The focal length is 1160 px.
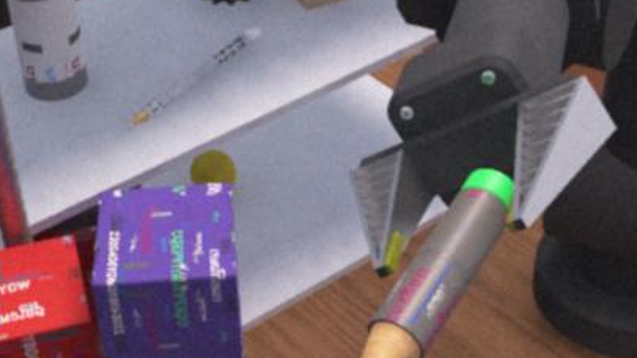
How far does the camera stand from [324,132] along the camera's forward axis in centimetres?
100.3

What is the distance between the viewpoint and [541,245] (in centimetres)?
85.2

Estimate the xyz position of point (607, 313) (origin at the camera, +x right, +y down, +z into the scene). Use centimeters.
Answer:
(19.1, 8.8, 80.0)

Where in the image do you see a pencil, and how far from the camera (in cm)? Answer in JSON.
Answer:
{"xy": [195, 76], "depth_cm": 75.7}

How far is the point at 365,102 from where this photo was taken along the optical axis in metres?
1.03

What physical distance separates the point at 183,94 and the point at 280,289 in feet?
0.60

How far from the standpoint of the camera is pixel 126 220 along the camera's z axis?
587mm

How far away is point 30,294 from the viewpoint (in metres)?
0.61

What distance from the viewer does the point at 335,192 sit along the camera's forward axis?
0.94m

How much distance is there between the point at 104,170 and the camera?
0.69 meters

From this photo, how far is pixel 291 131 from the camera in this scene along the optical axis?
3.297 ft

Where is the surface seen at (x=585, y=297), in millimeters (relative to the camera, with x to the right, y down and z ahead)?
(179, 79, 811)
